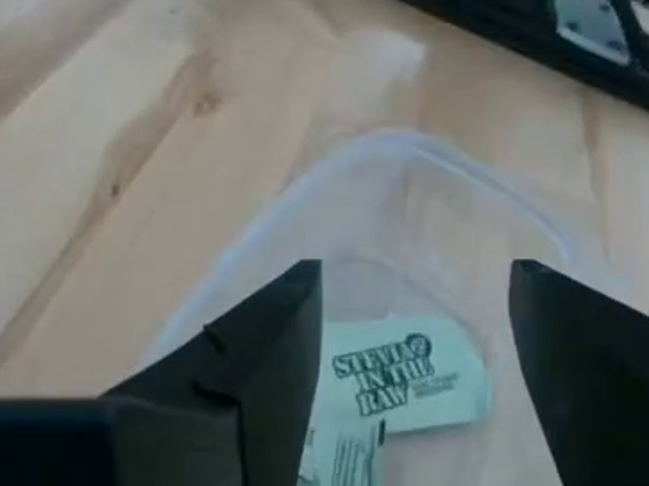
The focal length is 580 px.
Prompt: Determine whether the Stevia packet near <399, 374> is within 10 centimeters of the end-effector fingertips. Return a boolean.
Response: True

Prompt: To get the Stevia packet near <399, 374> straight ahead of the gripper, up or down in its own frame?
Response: Down

